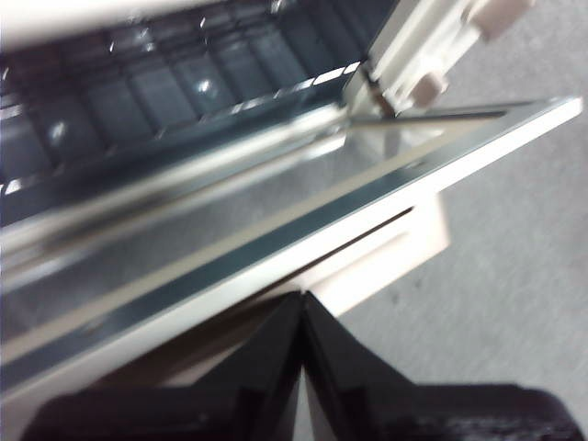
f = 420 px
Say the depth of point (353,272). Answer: About 15.2 cm.
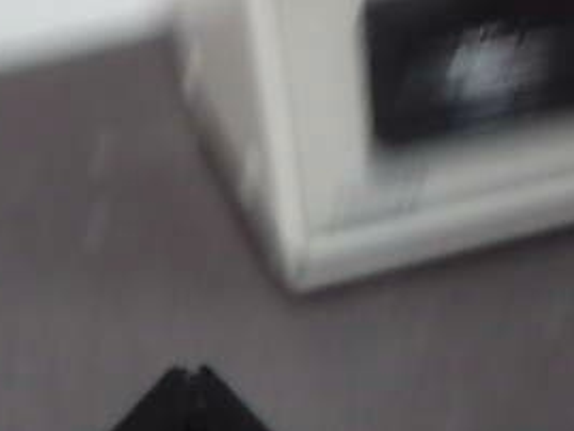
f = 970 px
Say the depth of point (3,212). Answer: About 56.0 cm.
